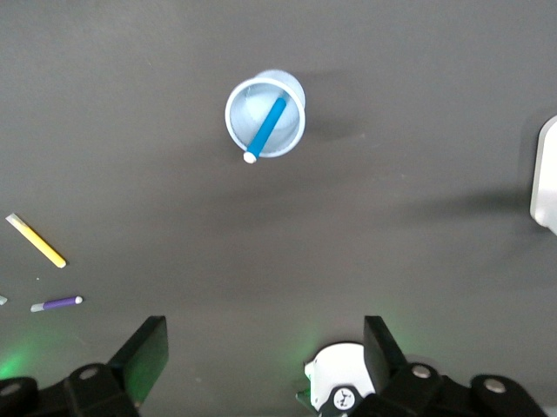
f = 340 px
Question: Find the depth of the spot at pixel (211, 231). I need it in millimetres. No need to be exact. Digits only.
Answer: 590

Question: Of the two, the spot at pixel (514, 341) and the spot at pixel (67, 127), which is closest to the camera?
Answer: spot at pixel (67, 127)

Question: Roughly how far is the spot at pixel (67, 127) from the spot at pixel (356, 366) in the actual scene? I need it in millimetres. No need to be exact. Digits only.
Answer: 654

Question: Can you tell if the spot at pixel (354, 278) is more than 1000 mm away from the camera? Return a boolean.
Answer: False

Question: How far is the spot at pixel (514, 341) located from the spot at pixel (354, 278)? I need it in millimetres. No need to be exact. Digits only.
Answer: 342

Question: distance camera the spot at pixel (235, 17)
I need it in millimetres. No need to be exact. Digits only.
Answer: 418

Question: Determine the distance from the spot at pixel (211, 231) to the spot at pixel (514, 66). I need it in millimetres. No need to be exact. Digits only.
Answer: 496

